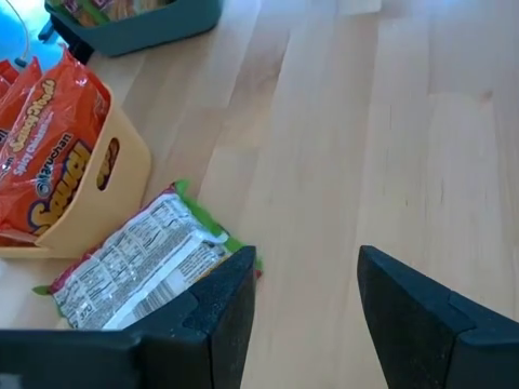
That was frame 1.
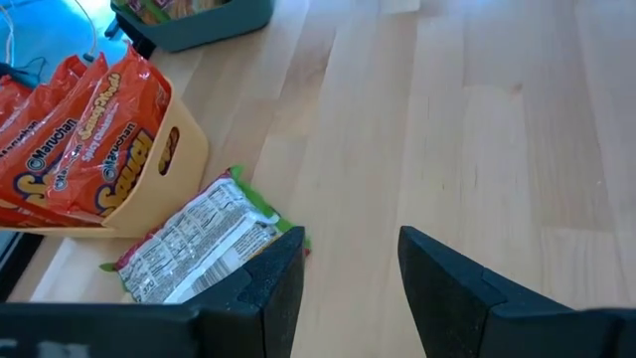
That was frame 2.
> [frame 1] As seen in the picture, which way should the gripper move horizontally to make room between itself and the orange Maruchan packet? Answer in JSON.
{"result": "right"}
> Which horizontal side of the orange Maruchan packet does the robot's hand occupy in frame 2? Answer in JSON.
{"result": "right"}
